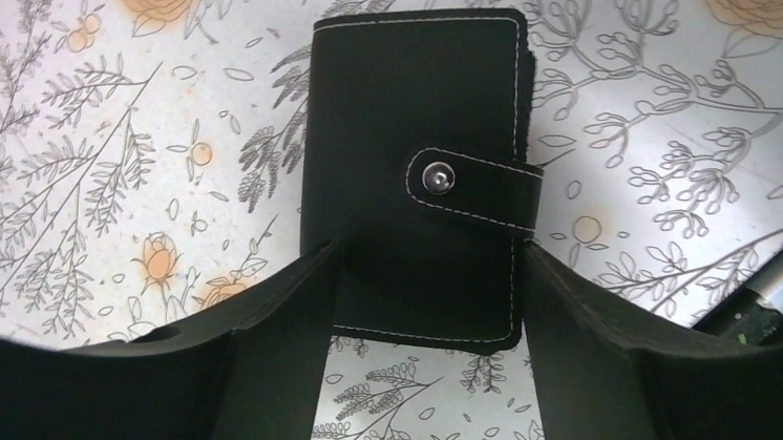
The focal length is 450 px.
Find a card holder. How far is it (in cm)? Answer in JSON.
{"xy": [421, 183], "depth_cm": 13.6}
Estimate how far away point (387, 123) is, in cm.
14.3
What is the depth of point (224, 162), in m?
0.176
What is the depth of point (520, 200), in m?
0.134
